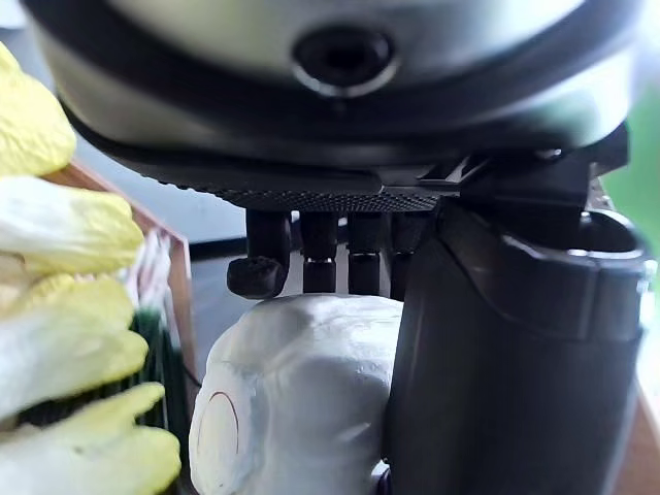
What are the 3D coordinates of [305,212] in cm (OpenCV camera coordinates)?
(-1.7, -2.4, 13.8)

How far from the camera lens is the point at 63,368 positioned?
0.257 meters

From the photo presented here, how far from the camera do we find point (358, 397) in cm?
7.8

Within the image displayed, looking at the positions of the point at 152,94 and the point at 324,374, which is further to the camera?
the point at 324,374

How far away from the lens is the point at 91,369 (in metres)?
0.277

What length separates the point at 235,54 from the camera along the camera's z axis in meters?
0.038

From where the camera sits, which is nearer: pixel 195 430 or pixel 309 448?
pixel 309 448

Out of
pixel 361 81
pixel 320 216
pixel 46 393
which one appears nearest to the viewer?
pixel 361 81

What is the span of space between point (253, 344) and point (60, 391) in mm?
278

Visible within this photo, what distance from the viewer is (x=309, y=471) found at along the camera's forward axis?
0.075 m

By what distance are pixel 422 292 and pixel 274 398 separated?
0.048 meters

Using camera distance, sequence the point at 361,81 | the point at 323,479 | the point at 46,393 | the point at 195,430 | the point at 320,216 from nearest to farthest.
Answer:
1. the point at 361,81
2. the point at 323,479
3. the point at 195,430
4. the point at 320,216
5. the point at 46,393

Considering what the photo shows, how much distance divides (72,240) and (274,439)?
12.95 inches

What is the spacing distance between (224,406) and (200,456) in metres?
0.025

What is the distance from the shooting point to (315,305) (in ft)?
0.330

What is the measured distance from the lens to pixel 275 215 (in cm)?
12.6

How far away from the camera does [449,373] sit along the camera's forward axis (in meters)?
0.057

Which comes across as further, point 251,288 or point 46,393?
point 46,393

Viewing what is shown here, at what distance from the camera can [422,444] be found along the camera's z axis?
0.207ft

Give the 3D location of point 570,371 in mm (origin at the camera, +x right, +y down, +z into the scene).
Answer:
(35, 16, 46)

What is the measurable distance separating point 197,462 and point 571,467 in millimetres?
106

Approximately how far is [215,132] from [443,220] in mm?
44

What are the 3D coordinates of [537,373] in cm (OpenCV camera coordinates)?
(3.0, 1.7, 4.8)
